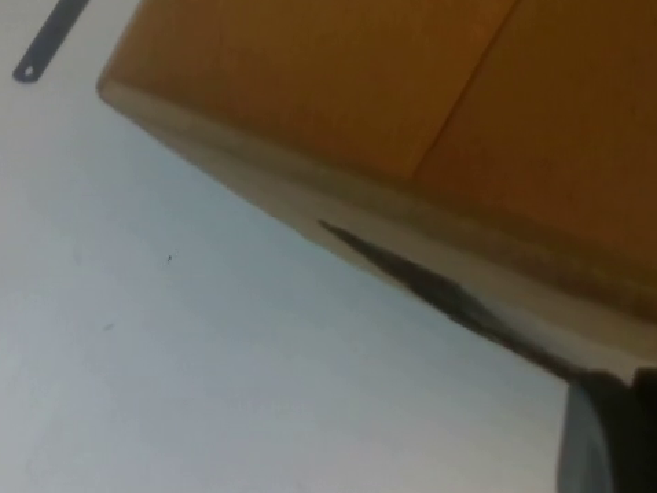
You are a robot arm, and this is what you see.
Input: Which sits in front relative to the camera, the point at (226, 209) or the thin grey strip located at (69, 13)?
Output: point at (226, 209)
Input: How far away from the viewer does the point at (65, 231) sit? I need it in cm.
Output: 52.5
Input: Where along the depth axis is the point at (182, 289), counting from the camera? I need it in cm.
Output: 46.9
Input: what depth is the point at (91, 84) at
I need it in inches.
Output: 23.0
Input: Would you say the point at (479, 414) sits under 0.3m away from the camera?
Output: Nope
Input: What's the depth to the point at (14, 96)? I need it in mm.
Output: 610
